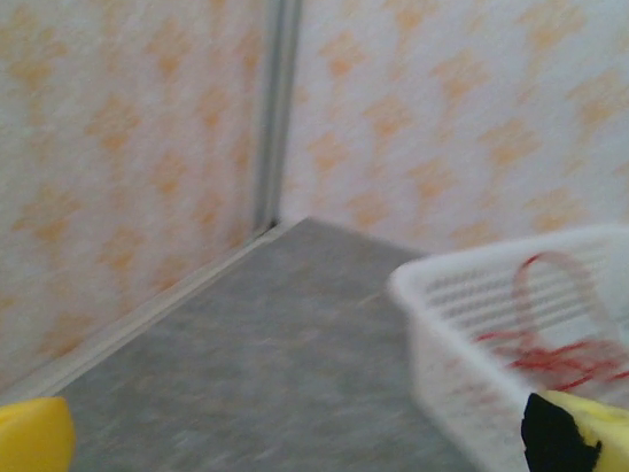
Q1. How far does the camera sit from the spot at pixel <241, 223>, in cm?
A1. Around 64.5 cm

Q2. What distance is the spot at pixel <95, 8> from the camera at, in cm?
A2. Around 34.1 cm

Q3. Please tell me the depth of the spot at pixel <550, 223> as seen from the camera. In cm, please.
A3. Around 53.0 cm

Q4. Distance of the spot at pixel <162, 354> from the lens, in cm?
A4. Around 36.1 cm

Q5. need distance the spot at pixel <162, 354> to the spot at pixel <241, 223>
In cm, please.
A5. Around 30.6 cm

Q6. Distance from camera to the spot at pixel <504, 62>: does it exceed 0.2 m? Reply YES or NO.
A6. YES

